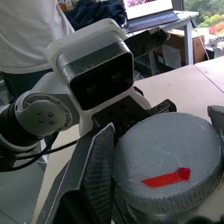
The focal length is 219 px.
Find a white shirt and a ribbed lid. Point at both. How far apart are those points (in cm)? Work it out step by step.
White shirt: pixel (17, 19), depth ~ 98.6 cm
Ribbed lid: pixel (168, 151), depth ~ 8.7 cm
Difference across the image ~ 72.7 cm
Depth difference = 98.6 - 8.7 = 89.9 cm
Distance = sqrt(difference across the image**2 + depth difference**2) = sqrt(72.7**2 + 89.9**2) = 115.6 cm
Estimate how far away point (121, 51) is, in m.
0.12
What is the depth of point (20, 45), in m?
1.00
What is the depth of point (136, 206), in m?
0.08
